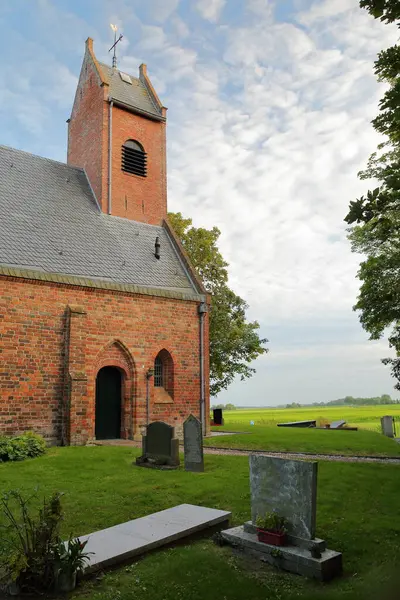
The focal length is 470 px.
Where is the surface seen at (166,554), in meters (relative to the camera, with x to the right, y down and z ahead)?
(-0.43, 3.24, 6.02)

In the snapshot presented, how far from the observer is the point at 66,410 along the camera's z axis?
53.9 feet

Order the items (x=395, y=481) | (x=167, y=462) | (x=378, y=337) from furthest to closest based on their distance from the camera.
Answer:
(x=378, y=337), (x=167, y=462), (x=395, y=481)

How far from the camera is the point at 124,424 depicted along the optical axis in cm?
1877

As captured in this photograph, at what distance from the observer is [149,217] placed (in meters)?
23.8

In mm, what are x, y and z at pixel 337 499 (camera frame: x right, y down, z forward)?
(2447, 3550, 8430)

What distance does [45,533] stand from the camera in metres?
5.16

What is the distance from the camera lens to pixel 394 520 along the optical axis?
7.22 meters

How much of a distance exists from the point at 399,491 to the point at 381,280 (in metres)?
11.8

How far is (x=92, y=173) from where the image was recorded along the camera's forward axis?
917 inches

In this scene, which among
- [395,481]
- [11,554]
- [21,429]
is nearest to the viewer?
[11,554]

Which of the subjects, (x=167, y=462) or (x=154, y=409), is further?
(x=154, y=409)

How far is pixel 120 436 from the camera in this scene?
18.8 meters

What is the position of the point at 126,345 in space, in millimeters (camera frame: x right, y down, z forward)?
(-2904, 1798, 18719)

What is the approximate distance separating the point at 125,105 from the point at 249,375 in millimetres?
17142

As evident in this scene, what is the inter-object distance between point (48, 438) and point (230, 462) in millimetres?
7037

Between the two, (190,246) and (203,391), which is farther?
(190,246)

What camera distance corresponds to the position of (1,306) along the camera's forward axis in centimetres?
1571

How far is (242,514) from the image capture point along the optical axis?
303 inches

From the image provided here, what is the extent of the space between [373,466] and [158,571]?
786 cm

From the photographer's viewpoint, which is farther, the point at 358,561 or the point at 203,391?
the point at 203,391

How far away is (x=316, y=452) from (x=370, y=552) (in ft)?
28.7

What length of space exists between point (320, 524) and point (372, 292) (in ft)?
44.6
